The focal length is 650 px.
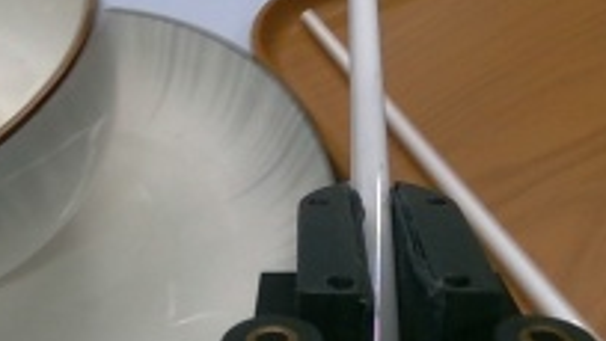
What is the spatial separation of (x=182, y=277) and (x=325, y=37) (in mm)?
108

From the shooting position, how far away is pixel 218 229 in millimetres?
182

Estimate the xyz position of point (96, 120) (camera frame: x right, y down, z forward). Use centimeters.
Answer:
(-4.7, -1.1, 14.9)

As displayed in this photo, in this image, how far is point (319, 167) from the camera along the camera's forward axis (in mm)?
168

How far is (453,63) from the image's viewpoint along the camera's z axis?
0.230 meters

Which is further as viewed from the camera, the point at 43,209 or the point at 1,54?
the point at 1,54

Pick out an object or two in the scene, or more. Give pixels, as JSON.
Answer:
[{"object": "white chopstick", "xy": [366, 114]}]

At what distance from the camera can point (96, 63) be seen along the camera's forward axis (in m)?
0.142

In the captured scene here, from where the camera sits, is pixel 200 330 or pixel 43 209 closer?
pixel 43 209

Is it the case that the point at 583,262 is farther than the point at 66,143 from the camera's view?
Yes

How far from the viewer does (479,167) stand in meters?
0.199

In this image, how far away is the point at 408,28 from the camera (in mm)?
244

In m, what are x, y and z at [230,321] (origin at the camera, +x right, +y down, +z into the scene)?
(-0.019, 0.039, 0.164)

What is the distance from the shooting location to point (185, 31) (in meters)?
0.204

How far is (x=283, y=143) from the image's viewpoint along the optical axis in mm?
183

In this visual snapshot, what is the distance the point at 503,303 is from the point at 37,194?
0.325 ft

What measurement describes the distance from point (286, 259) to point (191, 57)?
75mm
